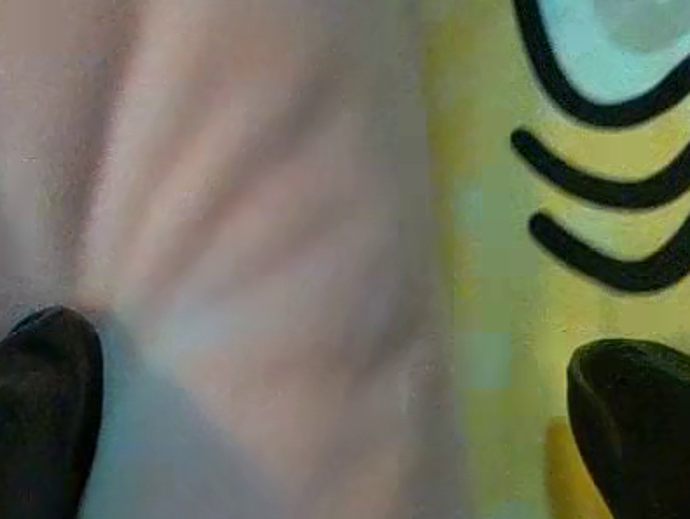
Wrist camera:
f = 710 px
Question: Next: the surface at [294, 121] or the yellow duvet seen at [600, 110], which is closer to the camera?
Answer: surface at [294, 121]

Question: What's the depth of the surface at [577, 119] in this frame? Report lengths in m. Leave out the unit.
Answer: 0.144

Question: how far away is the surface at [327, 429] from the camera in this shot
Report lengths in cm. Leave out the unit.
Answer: 8.9

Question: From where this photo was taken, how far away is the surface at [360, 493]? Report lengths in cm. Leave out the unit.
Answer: 8.9

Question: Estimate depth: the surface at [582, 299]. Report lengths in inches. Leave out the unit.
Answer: 5.2

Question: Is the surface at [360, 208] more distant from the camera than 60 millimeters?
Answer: Yep.

